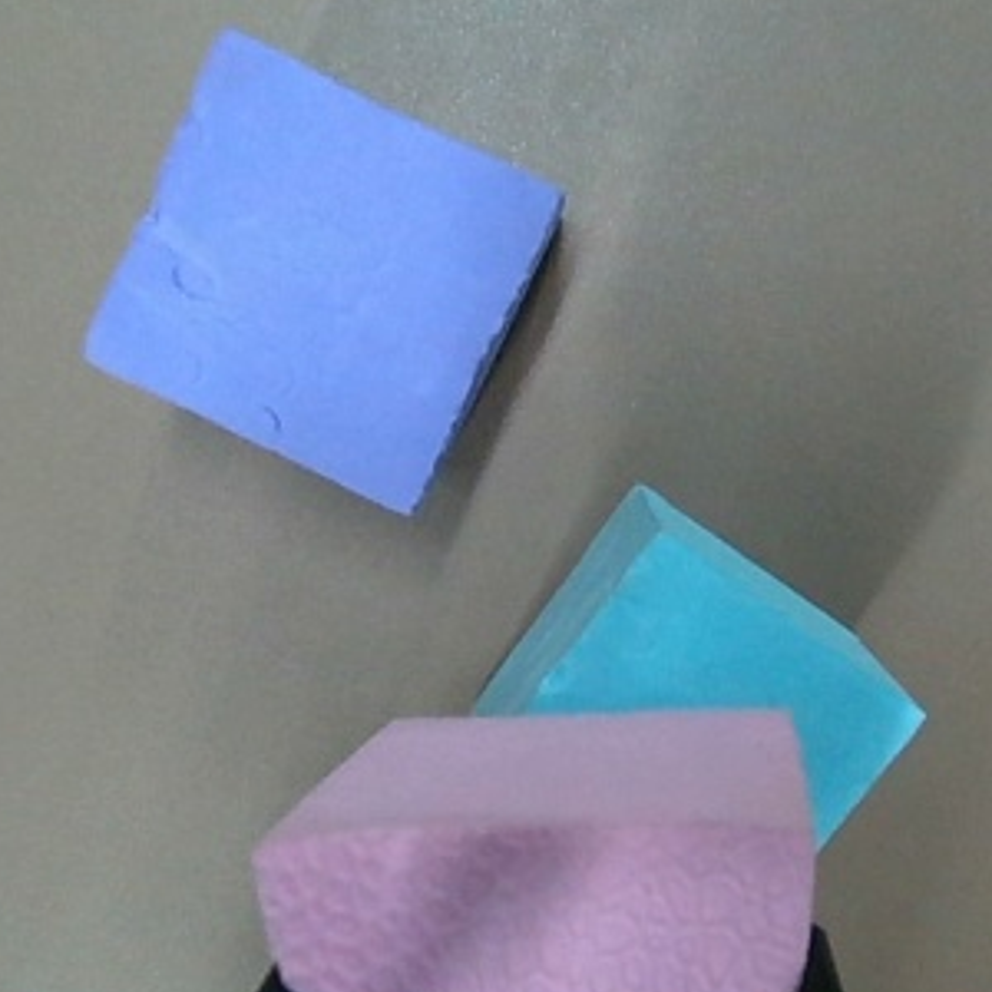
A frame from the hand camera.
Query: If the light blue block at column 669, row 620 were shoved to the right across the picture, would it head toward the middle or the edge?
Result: the edge
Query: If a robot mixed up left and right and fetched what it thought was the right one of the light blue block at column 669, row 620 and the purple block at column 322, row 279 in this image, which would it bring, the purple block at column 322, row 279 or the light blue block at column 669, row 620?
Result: the purple block
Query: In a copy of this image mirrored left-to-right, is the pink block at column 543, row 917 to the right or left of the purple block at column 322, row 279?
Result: left
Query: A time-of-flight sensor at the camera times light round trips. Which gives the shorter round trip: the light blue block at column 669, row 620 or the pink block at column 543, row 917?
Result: the pink block
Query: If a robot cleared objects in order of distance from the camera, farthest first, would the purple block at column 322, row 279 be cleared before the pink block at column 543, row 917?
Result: yes
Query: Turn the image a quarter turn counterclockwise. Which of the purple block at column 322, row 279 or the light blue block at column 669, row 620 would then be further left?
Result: the purple block
